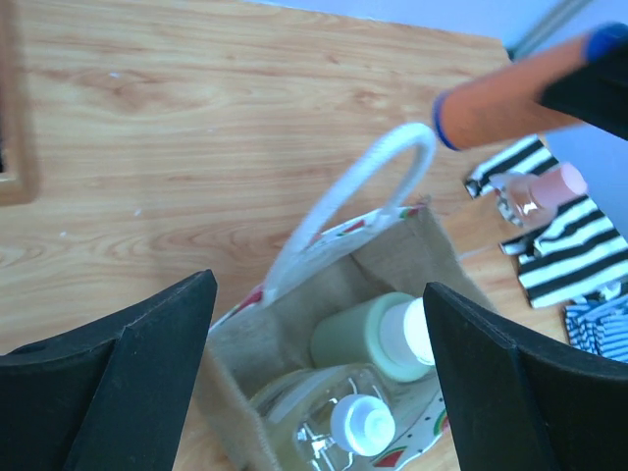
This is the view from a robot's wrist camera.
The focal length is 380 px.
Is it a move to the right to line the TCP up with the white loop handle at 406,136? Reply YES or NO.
YES

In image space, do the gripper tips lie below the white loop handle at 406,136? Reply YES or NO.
YES.

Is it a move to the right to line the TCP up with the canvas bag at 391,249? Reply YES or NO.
YES

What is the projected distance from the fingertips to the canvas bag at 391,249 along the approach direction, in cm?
14.9 cm or so.

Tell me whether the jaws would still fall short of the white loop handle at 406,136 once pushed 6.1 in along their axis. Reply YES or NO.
NO

